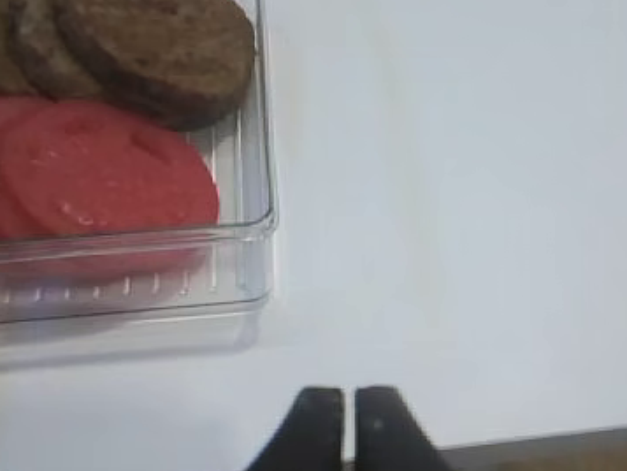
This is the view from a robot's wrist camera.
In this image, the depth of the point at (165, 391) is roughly 12.1 inches.
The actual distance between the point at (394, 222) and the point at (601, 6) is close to 7.2 inches.
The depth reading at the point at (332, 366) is 12.3 inches.
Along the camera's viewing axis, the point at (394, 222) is 14.0 inches out.
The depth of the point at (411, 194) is 14.4 inches.
